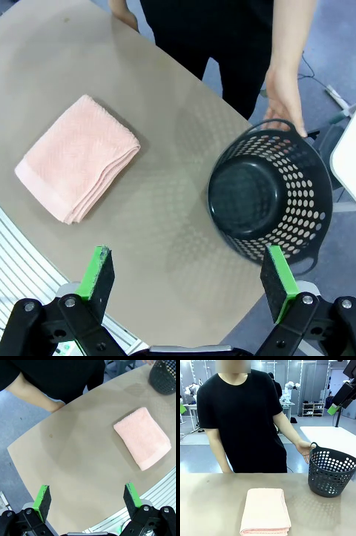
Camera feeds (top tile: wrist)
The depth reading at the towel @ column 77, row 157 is fifty-eight centimetres.
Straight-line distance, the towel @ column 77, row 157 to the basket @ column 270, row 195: forty-seven centimetres.
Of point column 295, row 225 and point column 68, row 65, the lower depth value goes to point column 295, row 225.
